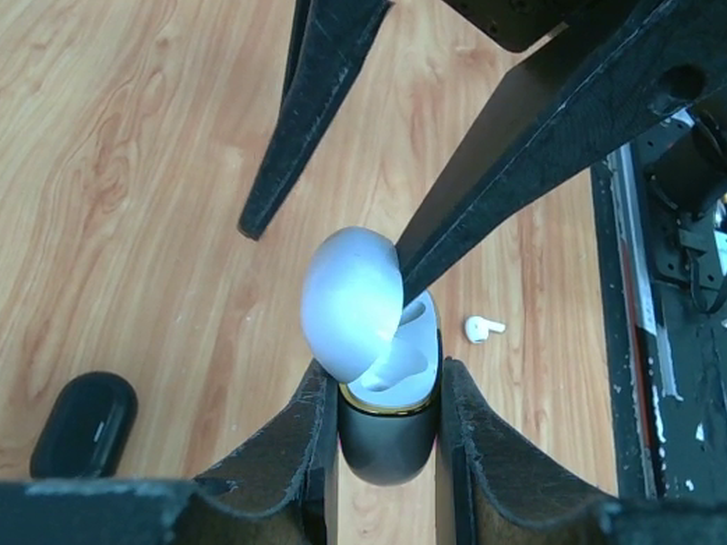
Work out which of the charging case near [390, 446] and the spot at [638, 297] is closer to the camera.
The charging case near [390, 446]
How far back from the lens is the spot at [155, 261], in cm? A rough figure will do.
Around 38 cm
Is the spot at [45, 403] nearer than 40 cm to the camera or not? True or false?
True
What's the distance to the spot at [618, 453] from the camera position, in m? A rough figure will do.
Around 0.40 m
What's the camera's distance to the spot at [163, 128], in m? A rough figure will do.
Around 0.44 m
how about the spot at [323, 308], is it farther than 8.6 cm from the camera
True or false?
True
